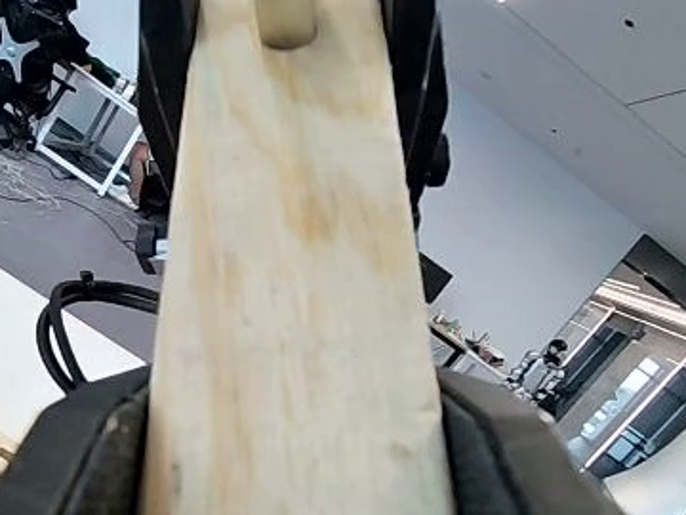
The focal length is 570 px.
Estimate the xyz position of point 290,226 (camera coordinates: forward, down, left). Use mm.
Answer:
(83, -4, 8)

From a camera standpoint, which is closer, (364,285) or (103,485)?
(103,485)

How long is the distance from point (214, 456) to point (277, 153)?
0.151 ft

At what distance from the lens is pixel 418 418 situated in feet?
0.23

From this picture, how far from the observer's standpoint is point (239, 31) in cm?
10.0

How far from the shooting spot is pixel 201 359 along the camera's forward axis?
0.07 metres

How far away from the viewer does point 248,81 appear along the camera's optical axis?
9.5 cm

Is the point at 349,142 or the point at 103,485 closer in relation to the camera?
the point at 103,485

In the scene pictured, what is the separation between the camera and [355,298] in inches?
3.08

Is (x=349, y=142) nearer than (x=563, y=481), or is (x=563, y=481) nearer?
(x=563, y=481)

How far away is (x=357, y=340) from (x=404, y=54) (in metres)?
0.06

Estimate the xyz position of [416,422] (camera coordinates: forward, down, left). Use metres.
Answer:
(0.070, 0.020, -0.009)

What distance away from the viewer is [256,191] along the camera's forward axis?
0.281 feet

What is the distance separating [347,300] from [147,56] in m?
0.06

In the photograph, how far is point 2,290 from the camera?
57.8 centimetres

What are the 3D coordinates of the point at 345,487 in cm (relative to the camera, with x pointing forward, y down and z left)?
(6.5, 2.7, 0.0)

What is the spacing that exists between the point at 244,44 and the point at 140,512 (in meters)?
0.07

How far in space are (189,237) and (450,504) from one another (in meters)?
0.05

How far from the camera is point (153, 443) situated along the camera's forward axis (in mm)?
68

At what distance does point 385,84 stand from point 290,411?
56 millimetres

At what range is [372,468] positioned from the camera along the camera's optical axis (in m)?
0.07
